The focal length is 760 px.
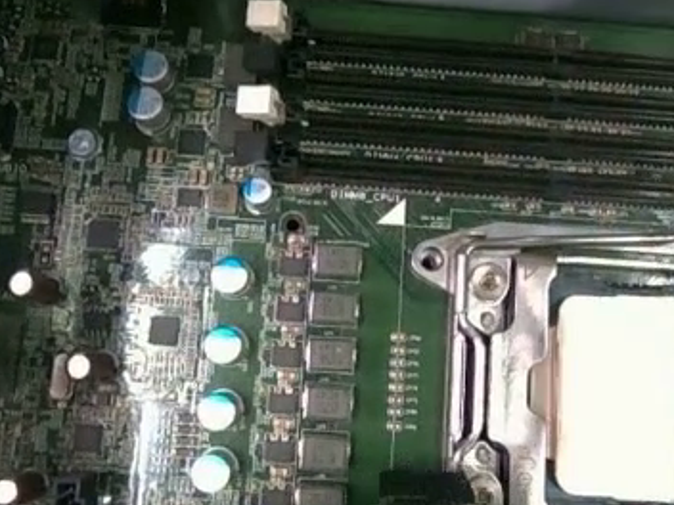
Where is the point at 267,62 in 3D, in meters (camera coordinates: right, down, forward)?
(-0.015, -0.042, 0.165)

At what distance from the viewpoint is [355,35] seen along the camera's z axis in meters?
0.181

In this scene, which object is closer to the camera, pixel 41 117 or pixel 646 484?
pixel 646 484

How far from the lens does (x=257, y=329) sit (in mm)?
175

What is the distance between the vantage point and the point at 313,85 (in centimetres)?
17.8

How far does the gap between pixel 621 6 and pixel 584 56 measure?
1.6 centimetres

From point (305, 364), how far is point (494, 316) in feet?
0.145

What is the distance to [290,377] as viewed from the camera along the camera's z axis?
0.173 meters

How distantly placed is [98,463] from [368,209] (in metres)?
0.083

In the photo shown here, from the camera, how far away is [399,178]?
0.580 feet

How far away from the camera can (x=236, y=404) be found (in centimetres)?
16.8

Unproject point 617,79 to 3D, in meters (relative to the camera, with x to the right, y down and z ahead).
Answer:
(0.069, -0.042, 0.180)

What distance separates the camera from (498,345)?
169 millimetres

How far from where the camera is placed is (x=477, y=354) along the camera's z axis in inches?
6.66

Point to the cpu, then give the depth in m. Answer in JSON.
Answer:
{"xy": [627, 396], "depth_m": 0.165}

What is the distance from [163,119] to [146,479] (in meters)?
0.081

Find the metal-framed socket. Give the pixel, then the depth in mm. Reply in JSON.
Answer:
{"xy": [485, 377], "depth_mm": 169}
